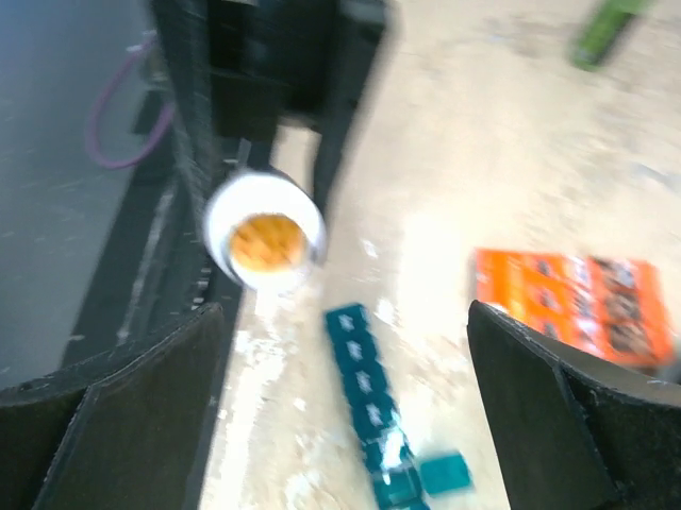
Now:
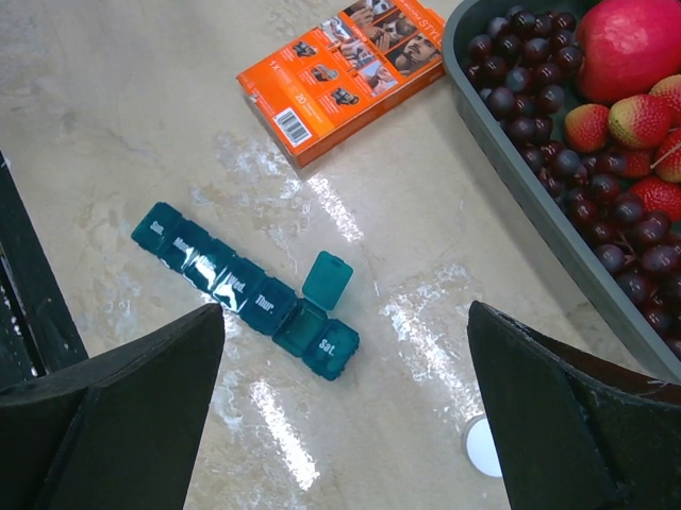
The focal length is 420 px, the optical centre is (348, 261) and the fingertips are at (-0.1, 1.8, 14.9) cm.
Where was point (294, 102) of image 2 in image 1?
[509, 304]
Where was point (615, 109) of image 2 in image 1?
out of view
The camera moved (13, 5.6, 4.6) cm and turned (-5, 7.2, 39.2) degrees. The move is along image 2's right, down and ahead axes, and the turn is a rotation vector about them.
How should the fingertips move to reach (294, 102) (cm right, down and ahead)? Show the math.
In image 1: (509, 304)
Lens distortion: small
Corrected for the turn = (509, 304) rotated by (5, -7.2, -39.2) degrees = (435, 178)
Shift in x = 435 - 294 = 141 px
Pixels from centre = 435 - 348 = 87 px
Depth = (focal length × move right - pixels from centre × move ahead) / shift = (420 × 13 - 87 × 4.6) / 141 = (5460 - 400.2) / 141 = 5059.8 / 141 = 35.9 cm
Right of the camera = (x - centre x) × depth / focal length = (294 - 348) × 35.9 / 420 = -4.6 cm
Down from the camera = (y - centre y) × depth / focal length = (102 - 261) × 35.9 / 420 = -13.6 cm
Offset = (right, down, depth) - fingertips = (-4.6, -13.6, 35.9) - (-0.1, 1.8, 14.9) = (-4.5, -15.4, 21.0) cm
Would closing now pinch that exact spot? no
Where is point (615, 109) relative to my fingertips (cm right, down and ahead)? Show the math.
In image 1: out of view, so can't triangulate
Depth ≈ 28.8 cm
Right of the camera ≈ 18.6 cm
Down from the camera ≈ -10.6 cm
Offset = (right, down, depth) - fingertips = (18.6, -10.6, 28.8) - (-0.1, 1.8, 14.9) = (18.7, -12.4, 13.9) cm
Would closing now pinch that exact spot? no
